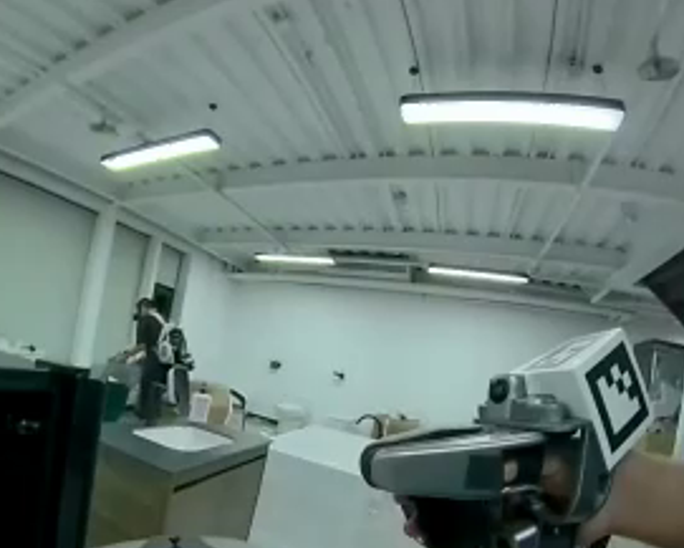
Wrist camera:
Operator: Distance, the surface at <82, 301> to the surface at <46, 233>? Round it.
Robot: 0.9 meters
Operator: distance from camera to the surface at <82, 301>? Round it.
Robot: 3.7 meters
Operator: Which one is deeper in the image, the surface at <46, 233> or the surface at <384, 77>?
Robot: The surface at <46, 233>
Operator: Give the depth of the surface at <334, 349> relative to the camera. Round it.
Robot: 5.7 meters
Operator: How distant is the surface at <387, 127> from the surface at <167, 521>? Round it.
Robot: 2.9 meters
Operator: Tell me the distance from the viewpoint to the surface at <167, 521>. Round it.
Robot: 0.9 meters
